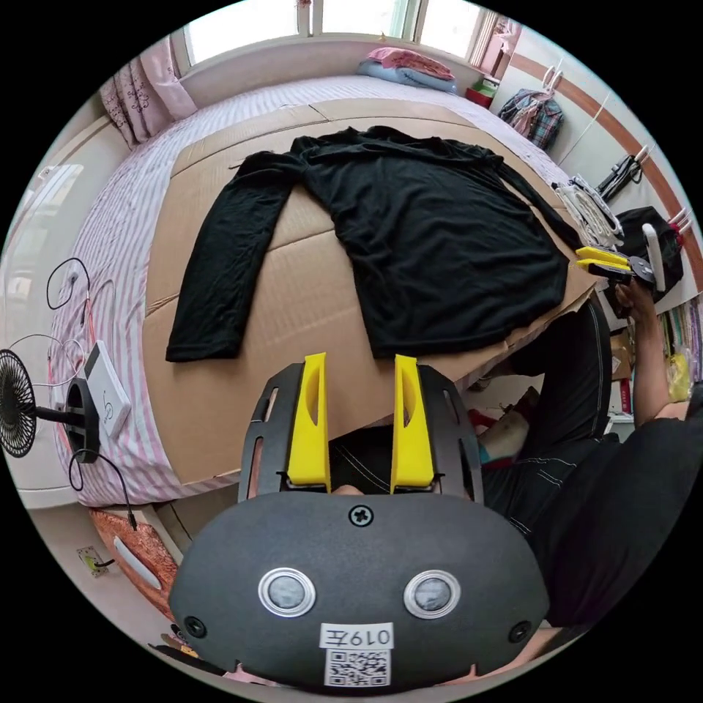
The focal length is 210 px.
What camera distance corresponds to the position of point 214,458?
9.43 inches

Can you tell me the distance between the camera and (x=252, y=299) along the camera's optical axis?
11.35 inches

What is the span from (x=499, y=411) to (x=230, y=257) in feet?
3.726

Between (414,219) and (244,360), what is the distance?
387 millimetres

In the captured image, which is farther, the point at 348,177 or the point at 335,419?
the point at 348,177

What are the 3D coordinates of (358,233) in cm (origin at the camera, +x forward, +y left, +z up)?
(31.3, -0.6, 20.7)

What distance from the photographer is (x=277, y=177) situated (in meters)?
0.332

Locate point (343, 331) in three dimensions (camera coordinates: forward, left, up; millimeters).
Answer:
(290, 16, 35)

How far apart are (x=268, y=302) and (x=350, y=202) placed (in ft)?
0.802

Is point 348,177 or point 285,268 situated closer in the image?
point 285,268

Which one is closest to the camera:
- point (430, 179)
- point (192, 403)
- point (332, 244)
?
point (192, 403)

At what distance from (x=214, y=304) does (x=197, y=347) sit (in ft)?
0.237

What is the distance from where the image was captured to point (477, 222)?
0.347m

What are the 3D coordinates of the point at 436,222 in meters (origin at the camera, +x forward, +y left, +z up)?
(0.336, -0.160, 0.259)

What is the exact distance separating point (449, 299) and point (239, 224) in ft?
1.349

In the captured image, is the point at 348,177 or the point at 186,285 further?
the point at 348,177

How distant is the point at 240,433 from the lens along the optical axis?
24.9cm

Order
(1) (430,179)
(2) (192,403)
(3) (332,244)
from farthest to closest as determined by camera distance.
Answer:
(1) (430,179) > (3) (332,244) > (2) (192,403)

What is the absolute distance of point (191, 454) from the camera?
0.774ft

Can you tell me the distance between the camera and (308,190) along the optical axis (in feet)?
1.132

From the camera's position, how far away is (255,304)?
288 mm

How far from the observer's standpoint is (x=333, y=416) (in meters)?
0.267

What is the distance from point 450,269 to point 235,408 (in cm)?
40.8
